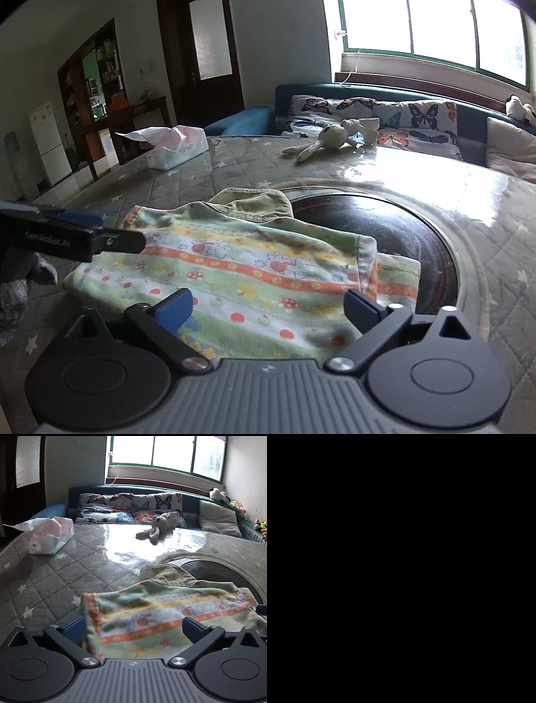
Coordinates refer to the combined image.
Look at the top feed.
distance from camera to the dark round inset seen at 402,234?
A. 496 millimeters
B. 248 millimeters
B
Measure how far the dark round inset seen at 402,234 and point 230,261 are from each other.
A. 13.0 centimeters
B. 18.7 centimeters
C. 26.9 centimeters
B
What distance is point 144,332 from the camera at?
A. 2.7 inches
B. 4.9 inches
A
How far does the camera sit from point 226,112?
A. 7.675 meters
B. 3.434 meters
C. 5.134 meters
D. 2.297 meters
D
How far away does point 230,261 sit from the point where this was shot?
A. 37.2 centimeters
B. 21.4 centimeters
B
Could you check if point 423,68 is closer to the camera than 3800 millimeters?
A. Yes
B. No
A
